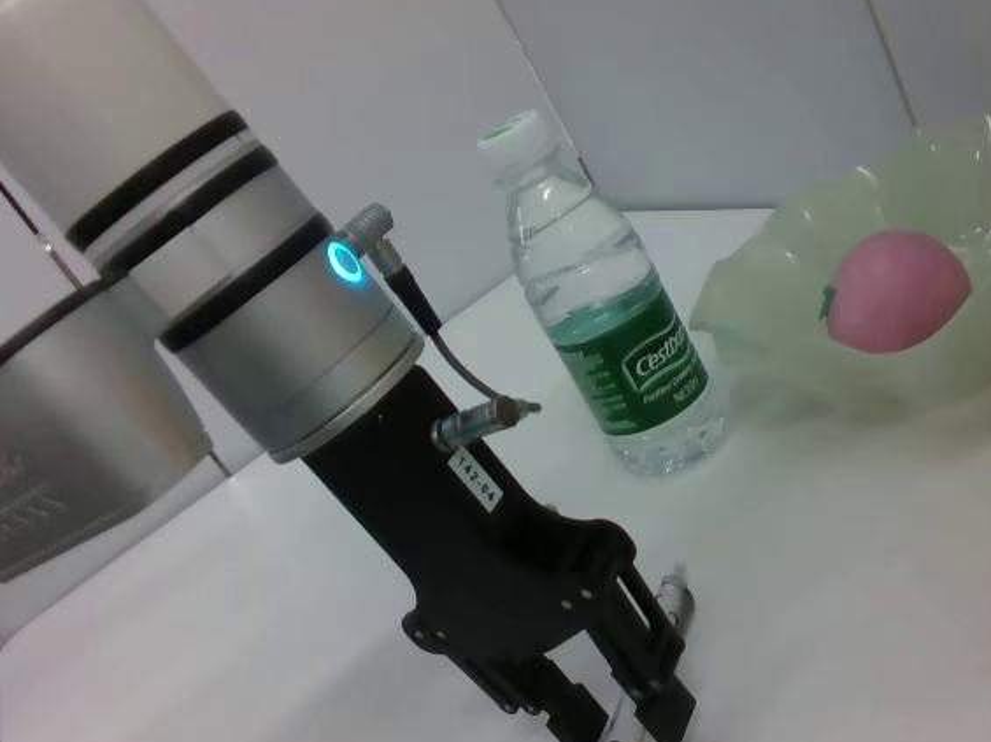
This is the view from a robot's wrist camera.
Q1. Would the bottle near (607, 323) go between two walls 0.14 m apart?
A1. yes

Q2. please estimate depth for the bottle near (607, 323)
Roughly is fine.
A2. about 0.48 m

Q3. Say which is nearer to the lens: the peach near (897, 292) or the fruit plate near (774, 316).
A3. the peach

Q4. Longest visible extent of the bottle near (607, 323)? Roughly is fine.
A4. about 0.18 m

